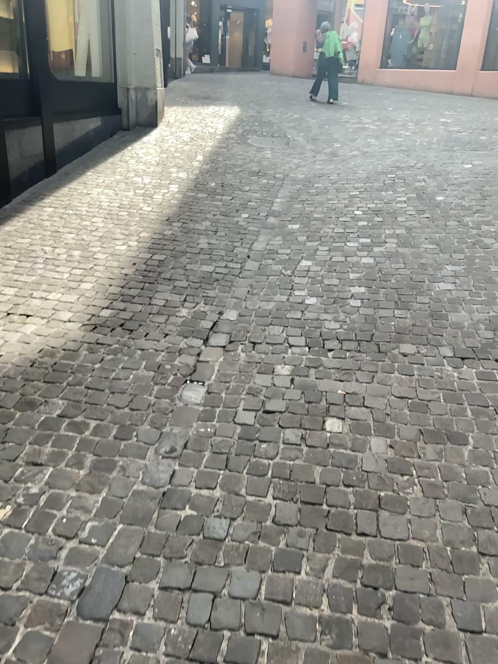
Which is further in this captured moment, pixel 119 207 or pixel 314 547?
pixel 119 207

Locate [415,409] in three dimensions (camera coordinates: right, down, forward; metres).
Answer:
(0.74, 0.38, 2.47)

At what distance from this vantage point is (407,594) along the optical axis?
1665 millimetres

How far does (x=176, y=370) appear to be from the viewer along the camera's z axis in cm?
277

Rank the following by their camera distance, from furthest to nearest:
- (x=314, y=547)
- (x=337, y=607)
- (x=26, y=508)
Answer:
(x=26, y=508) → (x=314, y=547) → (x=337, y=607)

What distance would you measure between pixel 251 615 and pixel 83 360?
1.60 m

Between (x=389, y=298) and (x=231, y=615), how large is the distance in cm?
232

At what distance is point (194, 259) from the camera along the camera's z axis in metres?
4.03

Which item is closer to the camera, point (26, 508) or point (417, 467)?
point (26, 508)

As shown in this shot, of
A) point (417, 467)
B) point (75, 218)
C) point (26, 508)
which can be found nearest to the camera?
point (26, 508)

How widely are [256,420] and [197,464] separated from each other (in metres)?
0.37

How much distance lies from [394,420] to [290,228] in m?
2.51

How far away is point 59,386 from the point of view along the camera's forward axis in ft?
8.52

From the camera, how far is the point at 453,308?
3.31 m

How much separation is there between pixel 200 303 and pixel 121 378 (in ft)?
2.95

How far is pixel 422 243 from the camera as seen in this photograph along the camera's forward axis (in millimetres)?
4238

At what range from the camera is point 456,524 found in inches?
74.9

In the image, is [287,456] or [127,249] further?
[127,249]

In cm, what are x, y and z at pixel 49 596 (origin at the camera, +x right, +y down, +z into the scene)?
(-59, 81, 166)

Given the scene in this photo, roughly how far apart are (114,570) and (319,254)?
286cm

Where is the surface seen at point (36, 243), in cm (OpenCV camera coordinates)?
(-161, -61, 422)

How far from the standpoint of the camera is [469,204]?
496 cm

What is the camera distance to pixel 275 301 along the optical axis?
3469 mm
